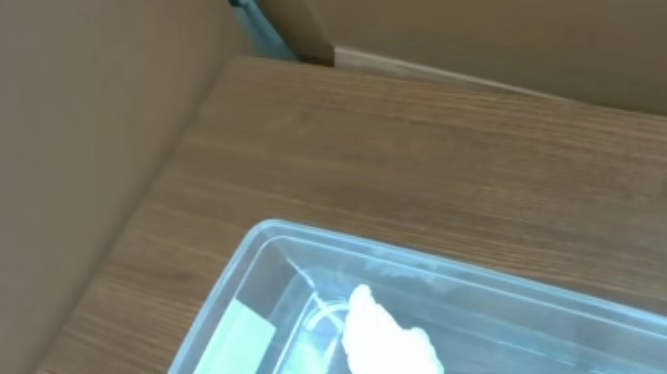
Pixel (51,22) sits 52 centimeters from the camera.
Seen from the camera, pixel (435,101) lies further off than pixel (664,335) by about 27 centimeters.
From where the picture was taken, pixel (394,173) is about 53 centimeters away.
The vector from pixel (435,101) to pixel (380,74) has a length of 7 centimeters.
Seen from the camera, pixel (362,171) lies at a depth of 54 centimeters.
